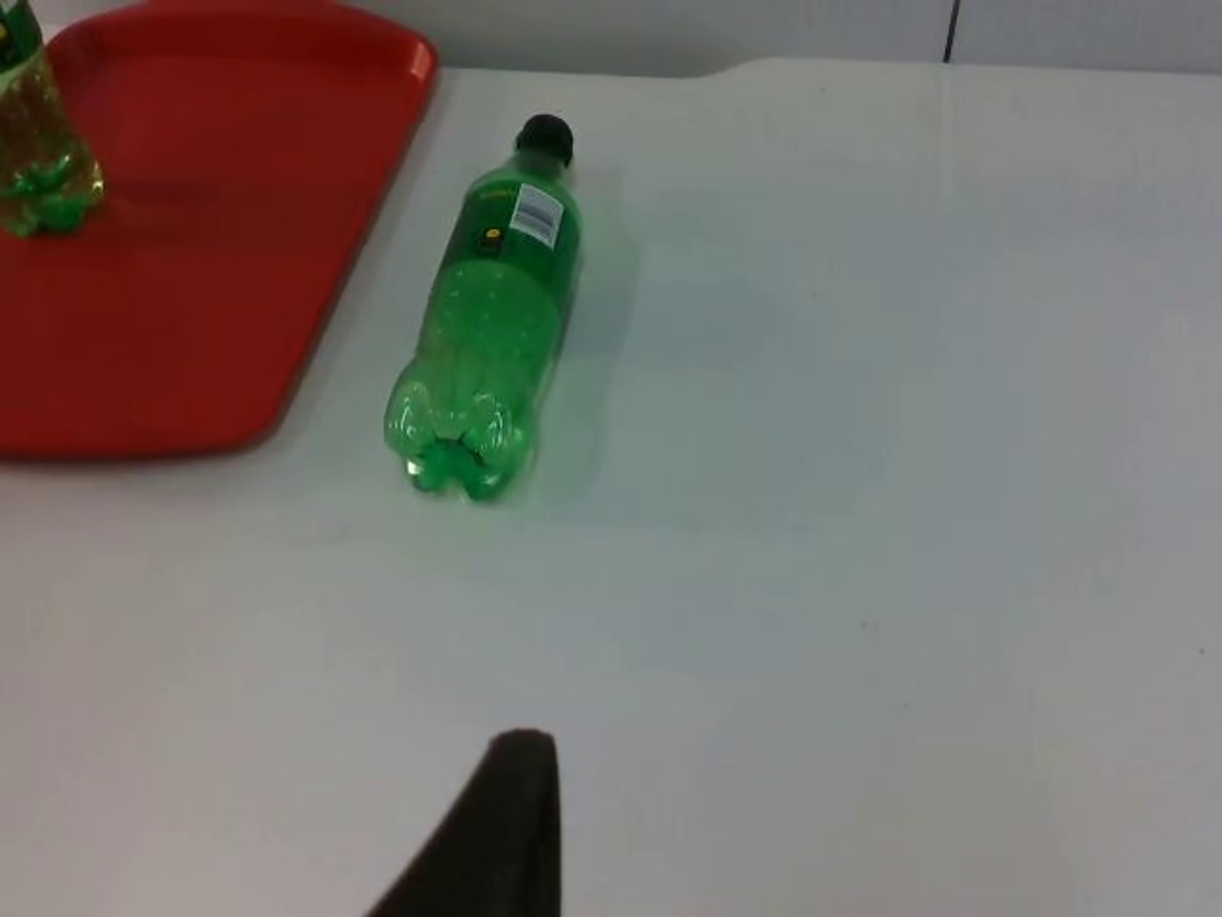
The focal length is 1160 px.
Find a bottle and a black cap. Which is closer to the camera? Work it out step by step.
Bottle: pixel (464, 400), depth: about 48.3 cm
Black cap: pixel (545, 134), depth: about 62.3 cm
Comparison: 48.3 < 62.3
Answer: bottle
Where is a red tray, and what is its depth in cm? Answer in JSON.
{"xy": [249, 125], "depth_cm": 69.9}
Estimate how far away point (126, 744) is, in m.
0.439
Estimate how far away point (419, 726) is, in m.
0.438
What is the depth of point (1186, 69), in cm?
70.1
